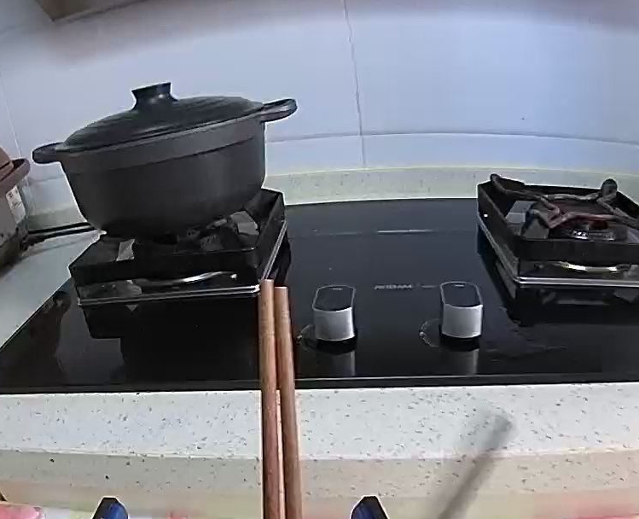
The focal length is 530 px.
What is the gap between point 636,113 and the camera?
76.5 centimetres

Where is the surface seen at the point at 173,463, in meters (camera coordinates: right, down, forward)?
(-0.096, 0.134, 0.319)

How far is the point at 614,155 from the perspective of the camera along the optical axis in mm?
799

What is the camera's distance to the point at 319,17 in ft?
2.487

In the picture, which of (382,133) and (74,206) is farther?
(74,206)

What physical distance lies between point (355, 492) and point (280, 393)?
175 mm

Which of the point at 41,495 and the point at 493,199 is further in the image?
the point at 493,199

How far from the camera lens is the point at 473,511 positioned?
339 millimetres

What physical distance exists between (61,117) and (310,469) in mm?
786

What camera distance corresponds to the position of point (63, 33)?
2.527 ft

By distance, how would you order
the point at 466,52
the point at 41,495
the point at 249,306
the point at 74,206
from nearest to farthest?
the point at 41,495, the point at 249,306, the point at 466,52, the point at 74,206

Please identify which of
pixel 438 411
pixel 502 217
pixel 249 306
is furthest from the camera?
pixel 502 217

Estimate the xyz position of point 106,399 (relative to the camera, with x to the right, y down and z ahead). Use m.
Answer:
(-0.168, 0.107, 0.380)

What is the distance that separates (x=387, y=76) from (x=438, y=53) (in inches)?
3.56

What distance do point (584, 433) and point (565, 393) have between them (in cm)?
4.3

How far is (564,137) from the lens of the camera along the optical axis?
2.621 ft

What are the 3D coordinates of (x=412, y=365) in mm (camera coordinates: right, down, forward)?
(71, 78, 389)

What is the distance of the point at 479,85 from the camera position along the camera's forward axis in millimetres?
783

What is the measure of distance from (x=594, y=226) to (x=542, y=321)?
16.4cm

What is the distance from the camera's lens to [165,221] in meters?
0.515

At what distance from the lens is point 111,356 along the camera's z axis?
439 millimetres

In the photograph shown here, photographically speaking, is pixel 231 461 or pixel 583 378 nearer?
pixel 231 461

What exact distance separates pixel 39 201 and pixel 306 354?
2.387 feet
